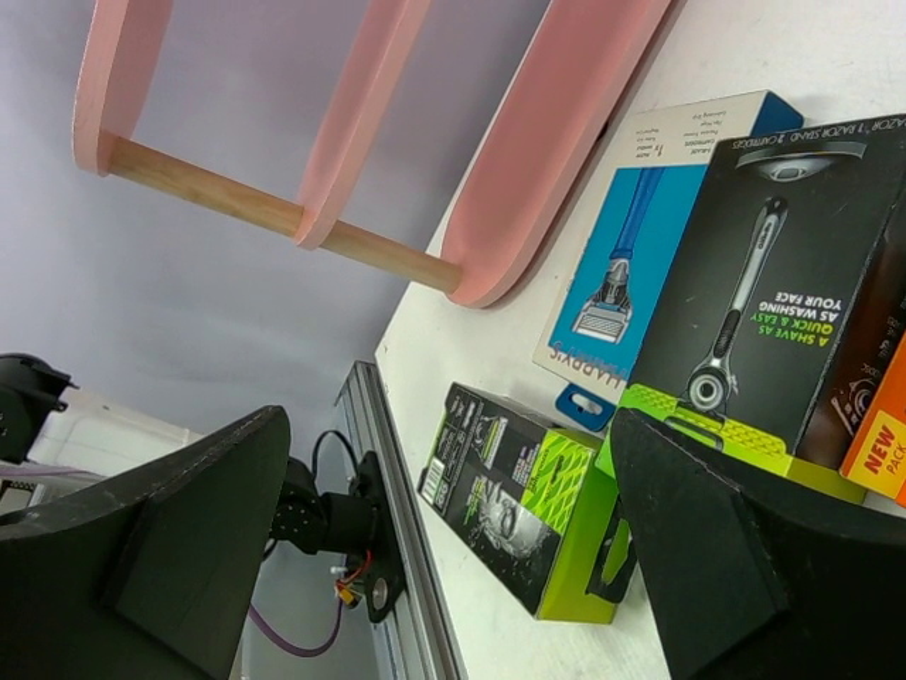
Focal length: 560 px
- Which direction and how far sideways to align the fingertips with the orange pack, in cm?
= 16.6 to the right
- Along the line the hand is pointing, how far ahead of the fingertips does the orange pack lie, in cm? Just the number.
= 1.9
